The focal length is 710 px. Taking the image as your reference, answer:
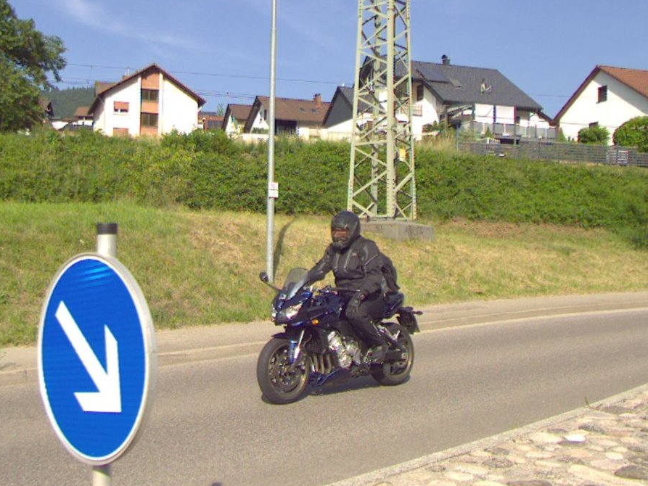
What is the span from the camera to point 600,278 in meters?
21.8

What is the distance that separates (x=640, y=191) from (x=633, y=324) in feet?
127

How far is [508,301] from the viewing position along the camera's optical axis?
15.5 meters

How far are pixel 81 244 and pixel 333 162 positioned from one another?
3116 cm

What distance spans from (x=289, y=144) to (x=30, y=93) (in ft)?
50.1

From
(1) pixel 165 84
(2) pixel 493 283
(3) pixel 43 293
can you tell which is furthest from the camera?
(1) pixel 165 84

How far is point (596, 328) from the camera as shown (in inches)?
476

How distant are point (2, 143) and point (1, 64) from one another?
18.3ft

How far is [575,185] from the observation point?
156 ft

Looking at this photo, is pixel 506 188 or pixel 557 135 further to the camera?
pixel 557 135

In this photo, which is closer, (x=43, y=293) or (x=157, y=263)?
(x=43, y=293)

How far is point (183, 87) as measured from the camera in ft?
254

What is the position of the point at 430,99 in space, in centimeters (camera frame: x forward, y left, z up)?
(6174, -864, 1159)

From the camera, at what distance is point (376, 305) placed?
725 centimetres

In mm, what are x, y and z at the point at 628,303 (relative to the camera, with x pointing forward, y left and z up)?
(17638, -6799, -1310)

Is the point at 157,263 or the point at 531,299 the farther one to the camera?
the point at 531,299

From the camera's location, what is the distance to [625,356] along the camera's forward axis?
9.15 metres

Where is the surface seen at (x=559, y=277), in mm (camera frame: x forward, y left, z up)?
(20834, -6300, -892)

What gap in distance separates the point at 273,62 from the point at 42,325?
265 inches

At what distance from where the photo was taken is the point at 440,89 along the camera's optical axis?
61819 mm

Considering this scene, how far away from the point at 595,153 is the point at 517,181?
16.3 m

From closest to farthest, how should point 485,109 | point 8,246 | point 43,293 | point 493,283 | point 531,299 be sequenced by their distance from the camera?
1. point 43,293
2. point 8,246
3. point 531,299
4. point 493,283
5. point 485,109

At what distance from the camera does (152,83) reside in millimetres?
76874
